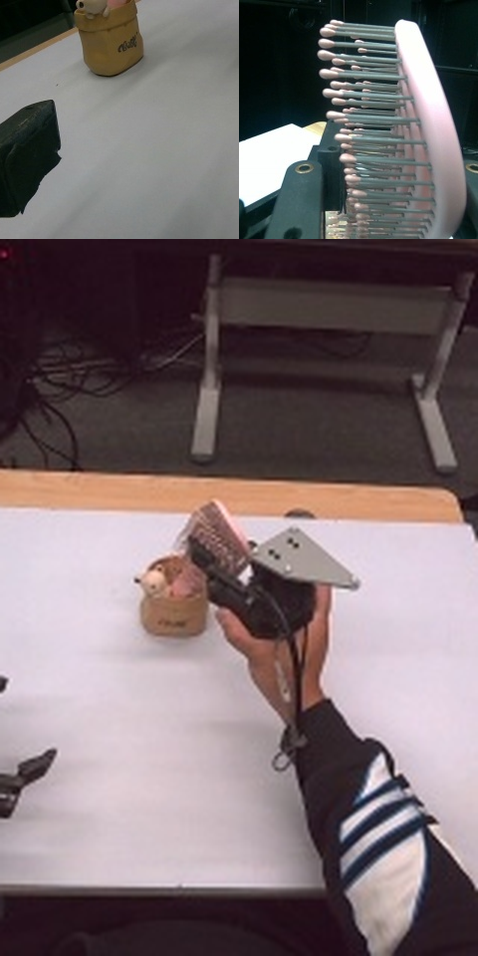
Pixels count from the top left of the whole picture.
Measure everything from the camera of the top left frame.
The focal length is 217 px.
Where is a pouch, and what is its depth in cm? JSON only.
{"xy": [111, 42], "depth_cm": 25.7}
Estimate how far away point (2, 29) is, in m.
1.488
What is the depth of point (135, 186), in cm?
16.1
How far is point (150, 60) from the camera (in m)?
0.304
